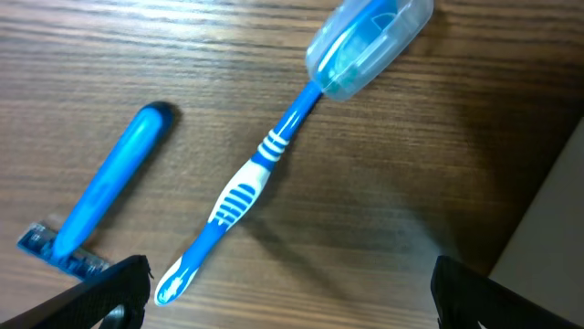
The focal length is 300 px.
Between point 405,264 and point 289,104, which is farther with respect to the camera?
point 405,264

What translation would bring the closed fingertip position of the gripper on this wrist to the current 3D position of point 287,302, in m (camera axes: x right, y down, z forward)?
(-0.002, 0.043, 0.070)

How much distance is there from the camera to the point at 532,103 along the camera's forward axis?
102mm

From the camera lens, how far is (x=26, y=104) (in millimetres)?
119

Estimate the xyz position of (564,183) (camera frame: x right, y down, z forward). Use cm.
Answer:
(9.6, 0.6, 10.4)

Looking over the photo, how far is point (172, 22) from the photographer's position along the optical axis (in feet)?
0.325

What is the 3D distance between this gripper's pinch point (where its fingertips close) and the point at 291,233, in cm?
4.5

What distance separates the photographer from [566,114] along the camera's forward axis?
0.102m

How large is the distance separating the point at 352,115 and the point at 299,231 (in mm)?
60

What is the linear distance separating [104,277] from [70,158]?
0.263 feet

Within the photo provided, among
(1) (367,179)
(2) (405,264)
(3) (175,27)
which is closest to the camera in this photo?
(3) (175,27)

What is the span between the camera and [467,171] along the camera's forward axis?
0.116m

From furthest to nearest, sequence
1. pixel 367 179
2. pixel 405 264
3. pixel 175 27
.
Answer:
pixel 405 264
pixel 367 179
pixel 175 27

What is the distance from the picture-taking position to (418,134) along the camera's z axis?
0.111m

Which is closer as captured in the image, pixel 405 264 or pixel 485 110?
pixel 485 110

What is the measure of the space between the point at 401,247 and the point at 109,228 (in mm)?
144

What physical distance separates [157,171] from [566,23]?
6.09 inches

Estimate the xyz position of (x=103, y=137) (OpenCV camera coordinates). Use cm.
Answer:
(-7.9, -1.2, 12.3)

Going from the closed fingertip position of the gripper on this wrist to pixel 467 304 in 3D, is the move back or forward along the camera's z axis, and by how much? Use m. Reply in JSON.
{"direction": "back", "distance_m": 0.018}

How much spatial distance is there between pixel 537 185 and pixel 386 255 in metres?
0.068

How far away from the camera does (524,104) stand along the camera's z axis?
0.335ft

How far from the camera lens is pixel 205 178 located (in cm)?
12.9

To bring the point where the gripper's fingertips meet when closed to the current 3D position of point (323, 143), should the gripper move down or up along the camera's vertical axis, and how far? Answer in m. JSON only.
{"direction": "up", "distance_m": 0.042}

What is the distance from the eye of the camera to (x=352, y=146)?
116 millimetres

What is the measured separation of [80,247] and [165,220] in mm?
55

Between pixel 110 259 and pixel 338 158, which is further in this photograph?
pixel 110 259

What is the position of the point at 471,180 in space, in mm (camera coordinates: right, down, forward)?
(72, 6, 118)
